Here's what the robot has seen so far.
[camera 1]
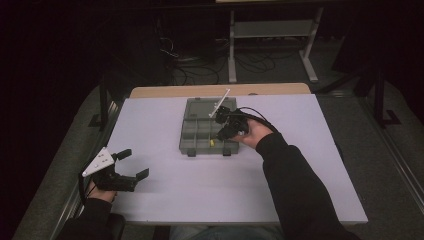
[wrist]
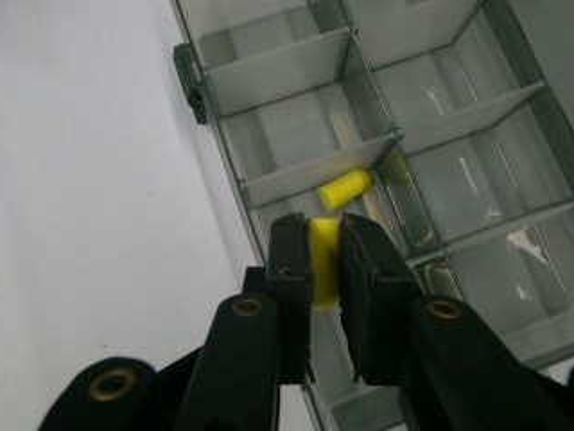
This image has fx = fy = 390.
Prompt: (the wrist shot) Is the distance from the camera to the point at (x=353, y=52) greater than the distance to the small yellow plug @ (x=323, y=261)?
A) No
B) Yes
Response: B) Yes

